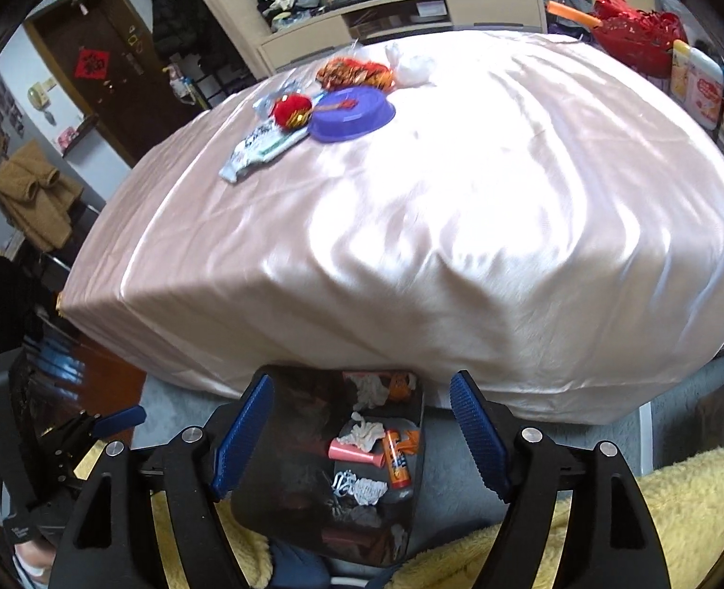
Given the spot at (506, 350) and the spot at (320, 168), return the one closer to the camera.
the spot at (506, 350)

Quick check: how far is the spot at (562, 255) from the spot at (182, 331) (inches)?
~12.4 in

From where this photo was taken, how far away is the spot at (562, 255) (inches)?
~4.3 in

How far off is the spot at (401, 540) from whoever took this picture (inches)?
~7.4 in

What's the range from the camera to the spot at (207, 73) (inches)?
~57.4 in

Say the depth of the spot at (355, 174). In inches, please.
~7.0 in

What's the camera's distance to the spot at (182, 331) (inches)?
~10.1 in

